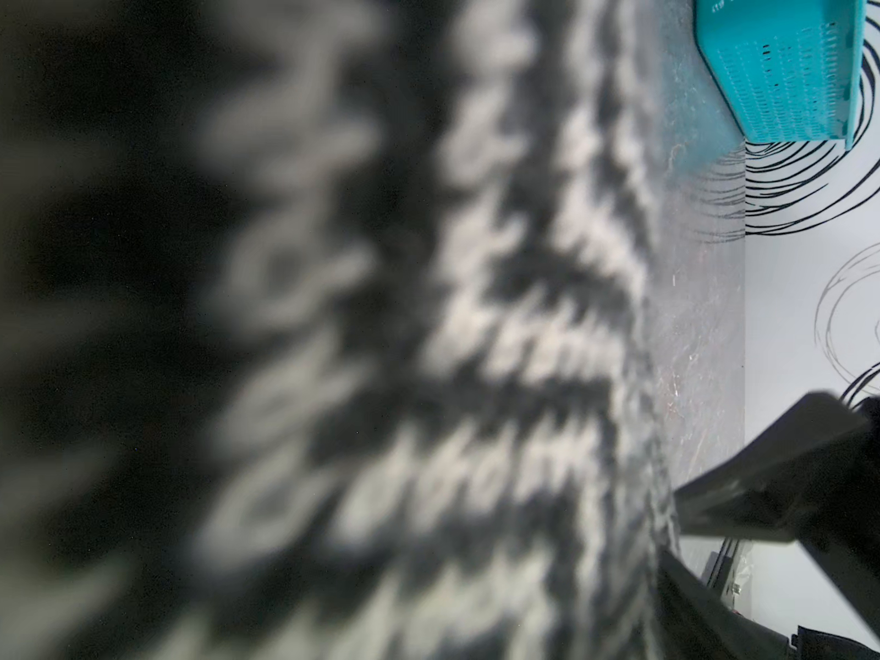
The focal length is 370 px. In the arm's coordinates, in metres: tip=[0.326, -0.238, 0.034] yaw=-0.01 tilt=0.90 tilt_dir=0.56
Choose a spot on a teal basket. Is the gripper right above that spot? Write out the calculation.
Teal basket: pixel (780, 49)
Where the gripper would land: (408, 503)
Gap right in the image ~ 0.328 m
Gap up in the image ~ 0.260 m
Image right, in the arm's axes = (cos(yaw), sin(yaw)) = (cos(-0.01), sin(-0.01)) = (1.000, -0.010)
Image up, in the arm's axes = (-sin(yaw), cos(yaw)) = (0.010, 1.000)
Move = gap right * image right + gap up * image up = 0.328 * (1.000, -0.010) + 0.260 * (0.010, 1.000) = (0.331, 0.257) m
Goal = tip + move = (0.326, -0.238) + (0.331, 0.257) = (0.657, 0.019) m
Distance to move = sqrt(0.331**2 + 0.257**2) = 0.419 m
Lined up (within 0.02 m)? 0.419 >= 0.02, so no
